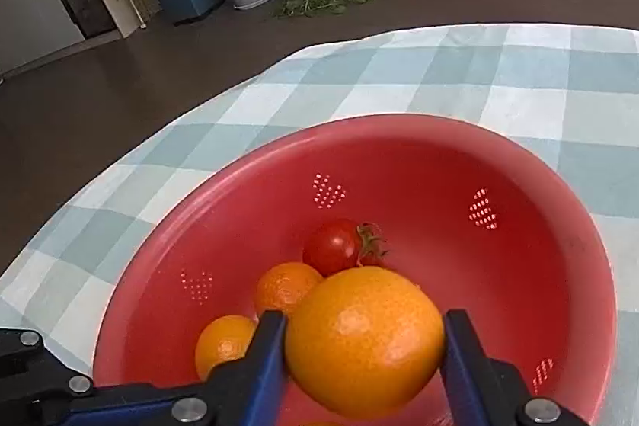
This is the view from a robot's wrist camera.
Which statement about distance from the camera is true: the tomato seen at 333,248 is nearer or the large orange seen at 367,337 is nearer?
=> The large orange is nearer.
Is `depth(the tomato seen at 333,248) - depth(the large orange seen at 367,337)` positive or negative?
=> Positive.
